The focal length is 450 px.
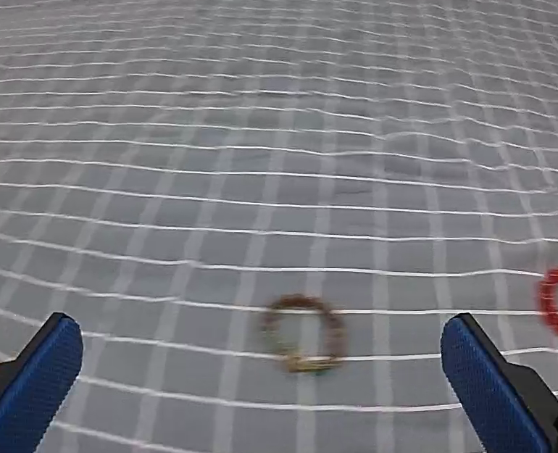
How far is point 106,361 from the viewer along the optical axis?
0.942 ft

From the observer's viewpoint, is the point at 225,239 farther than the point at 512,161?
No

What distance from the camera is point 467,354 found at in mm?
98

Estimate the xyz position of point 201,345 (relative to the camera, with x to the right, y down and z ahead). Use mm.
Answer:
(-53, 82, 298)

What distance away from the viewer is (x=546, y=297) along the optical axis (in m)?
0.315

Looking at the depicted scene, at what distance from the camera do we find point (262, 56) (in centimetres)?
57.5

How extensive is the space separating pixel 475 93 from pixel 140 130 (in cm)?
41.9

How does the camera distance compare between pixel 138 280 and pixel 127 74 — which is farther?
pixel 127 74

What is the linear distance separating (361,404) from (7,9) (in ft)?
3.262

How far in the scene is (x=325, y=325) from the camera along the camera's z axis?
309 millimetres

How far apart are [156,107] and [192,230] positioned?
20.8 centimetres

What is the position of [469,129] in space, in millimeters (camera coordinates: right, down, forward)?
(221, -109, 475)

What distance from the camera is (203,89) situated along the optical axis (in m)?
0.527

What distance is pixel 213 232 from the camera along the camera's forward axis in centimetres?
37.1

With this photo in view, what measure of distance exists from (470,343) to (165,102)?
0.483m

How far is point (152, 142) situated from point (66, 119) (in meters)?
0.136

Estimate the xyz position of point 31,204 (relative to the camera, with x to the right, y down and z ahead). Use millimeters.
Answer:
(-243, -19, 392)

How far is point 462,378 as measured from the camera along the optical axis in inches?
3.93

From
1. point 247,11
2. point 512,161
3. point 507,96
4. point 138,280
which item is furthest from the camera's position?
point 247,11

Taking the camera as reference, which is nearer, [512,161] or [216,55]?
[512,161]

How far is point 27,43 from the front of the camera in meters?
0.651

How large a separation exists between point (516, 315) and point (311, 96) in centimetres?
33.9

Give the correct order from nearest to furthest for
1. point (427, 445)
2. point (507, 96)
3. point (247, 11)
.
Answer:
point (427, 445)
point (507, 96)
point (247, 11)
